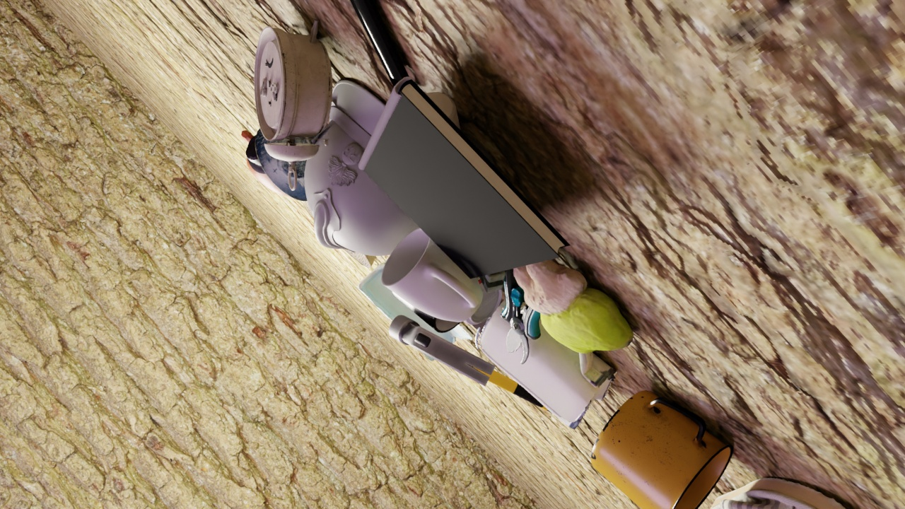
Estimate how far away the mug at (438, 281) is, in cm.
64.0
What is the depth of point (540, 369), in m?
0.668
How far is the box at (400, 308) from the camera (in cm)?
113.4
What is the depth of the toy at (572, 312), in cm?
57.5
